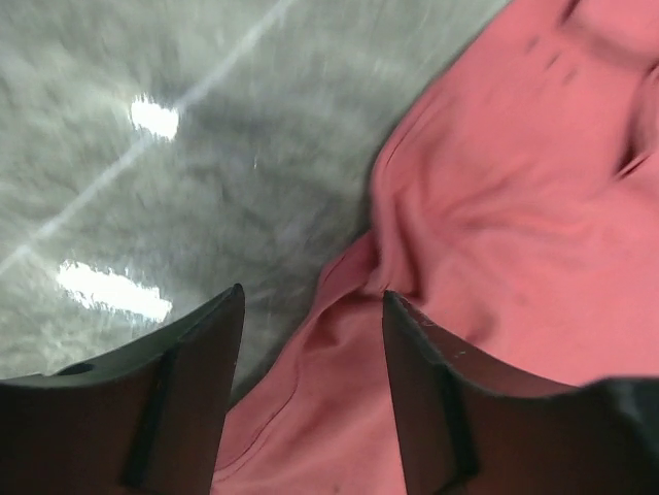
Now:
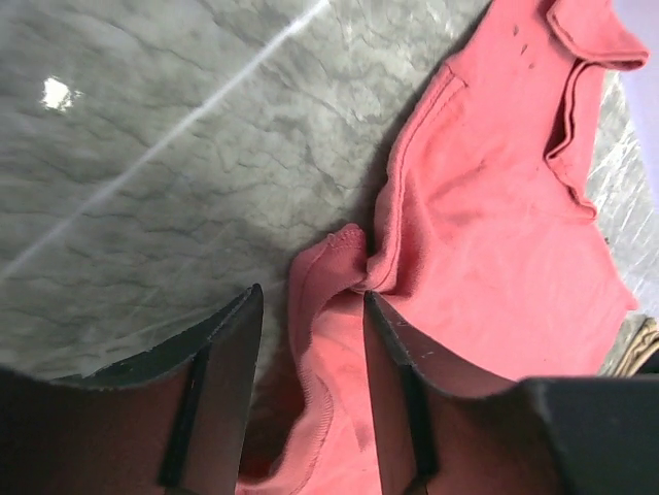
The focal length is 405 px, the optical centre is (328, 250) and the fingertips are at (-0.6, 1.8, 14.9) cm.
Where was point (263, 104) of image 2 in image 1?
[173, 157]
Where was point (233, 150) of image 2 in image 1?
[150, 193]
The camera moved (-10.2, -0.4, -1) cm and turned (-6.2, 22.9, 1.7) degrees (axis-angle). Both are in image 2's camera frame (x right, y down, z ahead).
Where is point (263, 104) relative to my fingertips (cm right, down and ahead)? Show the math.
Match in image 1: (173, 157)
Lens distortion: small
Without the rotation = (173, 157) rotated by (6.2, -22.9, -1.7) degrees = (-78, 82)
Disparity in x = -78 - 263 = -341 px
Pixels from centre = -78 - 328 = -406 px
Depth = (focal length * move right - pixels from centre * move ahead) / disparity = (405 * (-10.2) - (-406) * (-1)) / (-341) = (-4131 - 406) / (-341) = -4537 / (-341) = 13.3 cm
Right of the camera = (x - centre x) * depth / focal length = (263 - 328) * 13.3 / 405 = -2.1 cm
Down from the camera = (y - centre y) * depth / focal length = (104 - 250) * 13.3 / 405 = -4.8 cm
From the fingertips = (right, down, depth) - fingertips = (-2.1, -4.8, 13.3) - (-0.6, 1.8, 14.9) = (-1.5, -6.6, -1.6) cm
Would closing now pinch that exact spot? no
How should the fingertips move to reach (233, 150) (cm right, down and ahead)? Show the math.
Match in image 1: (150, 193)
Lens distortion: small
Without the rotation = (150, 193) rotated by (6.2, -22.9, -1.7) degrees = (-113, 130)
Disparity in x = -113 - 233 = -346 px
Pixels from centre = -113 - 328 = -441 px
Depth = (focal length * move right - pixels from centre * move ahead) / disparity = (405 * (-10.2) - (-441) * (-1)) / (-346) = (-4131 - 441) / (-346) = -4572 / (-346) = 13.2 cm
Right of the camera = (x - centre x) * depth / focal length = (233 - 328) * 13.2 / 405 = -3.1 cm
Down from the camera = (y - centre y) * depth / focal length = (150 - 250) * 13.2 / 405 = -3.3 cm
From the fingertips = (right, down, depth) - fingertips = (-3.1, -3.3, 13.2) - (-0.6, 1.8, 14.9) = (-2.5, -5.1, -1.7) cm
Would closing now pinch that exact spot? no
